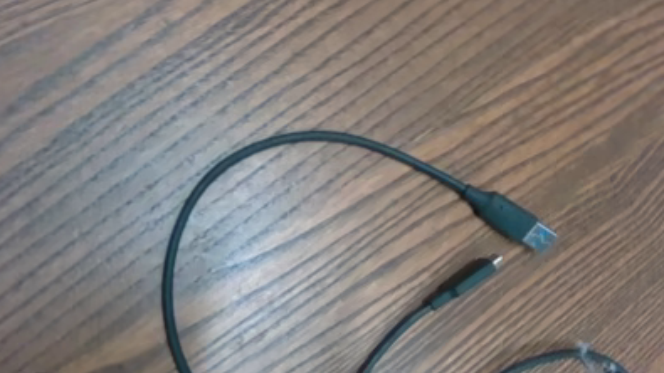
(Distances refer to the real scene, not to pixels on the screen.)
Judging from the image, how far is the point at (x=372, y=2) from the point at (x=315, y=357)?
About 16.9 cm
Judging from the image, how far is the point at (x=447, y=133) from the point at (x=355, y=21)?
About 7.0 cm
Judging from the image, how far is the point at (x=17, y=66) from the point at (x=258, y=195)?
About 10.7 cm
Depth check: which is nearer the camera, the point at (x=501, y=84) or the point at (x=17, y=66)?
The point at (x=17, y=66)
